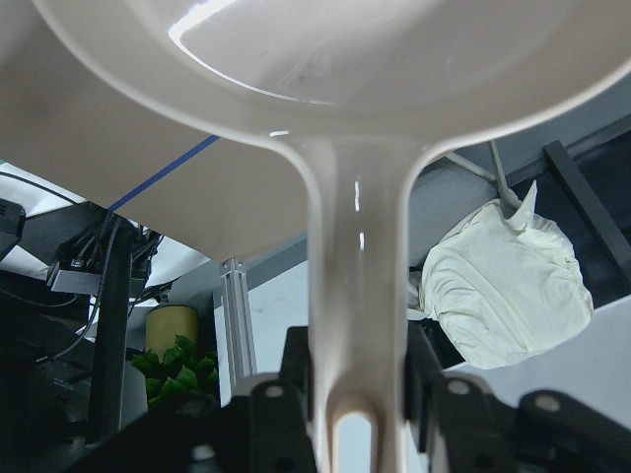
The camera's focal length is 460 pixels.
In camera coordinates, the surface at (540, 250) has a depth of 143.1 centimetres.
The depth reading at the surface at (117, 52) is 15.1 centimetres.
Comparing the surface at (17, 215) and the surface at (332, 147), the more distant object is the surface at (17, 215).
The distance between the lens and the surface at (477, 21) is 18.4 centimetres.
